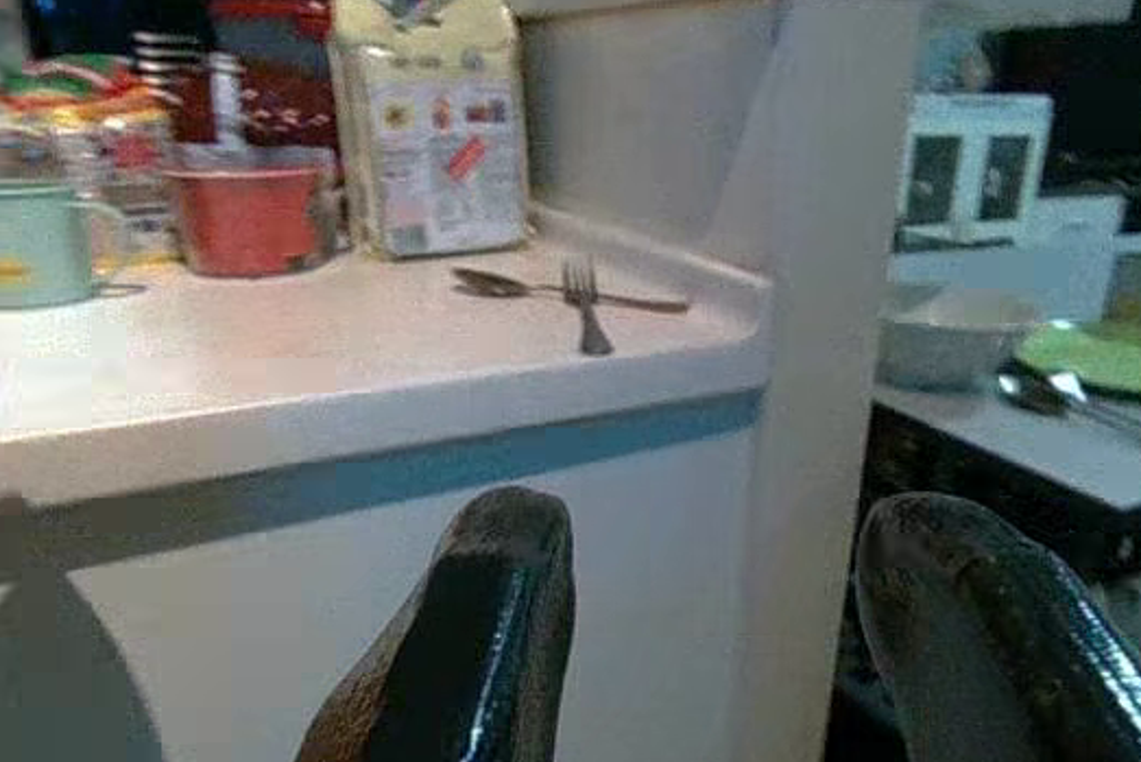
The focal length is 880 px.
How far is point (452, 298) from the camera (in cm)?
62.1
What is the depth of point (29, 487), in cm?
38.0
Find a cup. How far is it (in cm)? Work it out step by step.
Location: (22, 245)
Edges: (41, 182), (41, 304)
Span in the image = 304 − 182 = 122 px
Real span ≈ 7.9 cm
Distance = focal length × real span ÷ span in the image = 880 × 7.9 ÷ 122 = 57.0 cm
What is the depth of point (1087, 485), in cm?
54.0
